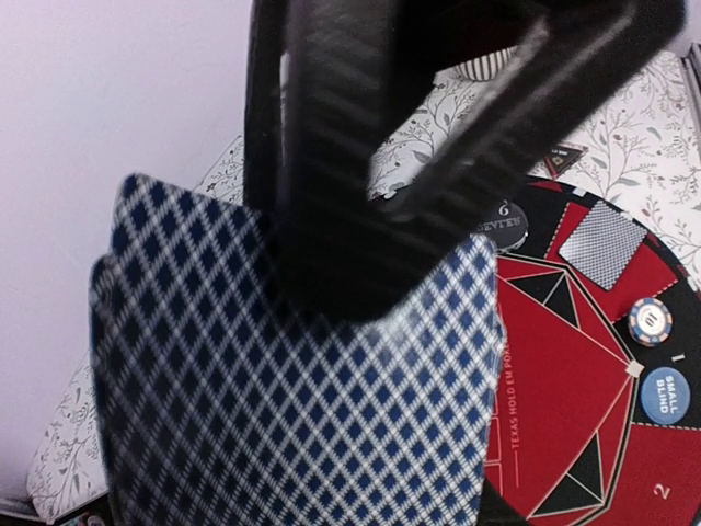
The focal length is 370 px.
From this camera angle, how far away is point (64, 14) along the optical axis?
1.039 feet

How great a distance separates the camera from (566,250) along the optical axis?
30.7 cm

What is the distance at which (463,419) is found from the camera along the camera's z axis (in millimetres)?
54

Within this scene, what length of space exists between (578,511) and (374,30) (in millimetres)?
314

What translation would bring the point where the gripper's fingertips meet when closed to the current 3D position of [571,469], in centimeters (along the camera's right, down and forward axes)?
(16.8, 10.7, 12.2)

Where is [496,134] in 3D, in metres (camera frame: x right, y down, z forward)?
(0.020, -0.016, 0.045)

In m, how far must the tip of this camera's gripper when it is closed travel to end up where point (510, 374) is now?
0.228

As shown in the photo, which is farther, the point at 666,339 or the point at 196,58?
the point at 196,58

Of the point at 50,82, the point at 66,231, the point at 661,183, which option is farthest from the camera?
the point at 66,231

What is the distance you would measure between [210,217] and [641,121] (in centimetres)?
53.2

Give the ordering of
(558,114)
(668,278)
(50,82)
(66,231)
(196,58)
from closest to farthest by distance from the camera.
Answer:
(558,114)
(668,278)
(50,82)
(66,231)
(196,58)

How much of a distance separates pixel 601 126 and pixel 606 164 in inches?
2.78

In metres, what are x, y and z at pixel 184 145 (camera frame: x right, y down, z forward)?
(-0.262, -0.182, 0.544)

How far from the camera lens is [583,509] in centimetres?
19.5

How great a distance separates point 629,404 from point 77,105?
686 millimetres

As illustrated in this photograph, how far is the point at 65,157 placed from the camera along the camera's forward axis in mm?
389

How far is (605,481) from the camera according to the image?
0.653 ft

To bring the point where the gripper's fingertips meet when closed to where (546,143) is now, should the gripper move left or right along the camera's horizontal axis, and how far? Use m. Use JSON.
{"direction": "right", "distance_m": 0.028}

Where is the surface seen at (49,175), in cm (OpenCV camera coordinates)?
(-39.4, -10.9, 37.7)

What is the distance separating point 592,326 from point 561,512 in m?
0.155

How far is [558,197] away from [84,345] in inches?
26.32

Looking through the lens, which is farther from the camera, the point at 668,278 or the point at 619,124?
the point at 619,124

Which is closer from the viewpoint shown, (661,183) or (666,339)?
(666,339)

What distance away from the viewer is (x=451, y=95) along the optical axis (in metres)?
0.492

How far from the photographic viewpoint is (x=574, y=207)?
33.0cm

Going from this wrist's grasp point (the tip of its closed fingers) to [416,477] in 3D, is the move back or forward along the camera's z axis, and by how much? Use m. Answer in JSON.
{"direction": "back", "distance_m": 0.042}

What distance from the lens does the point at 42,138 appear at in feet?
1.163
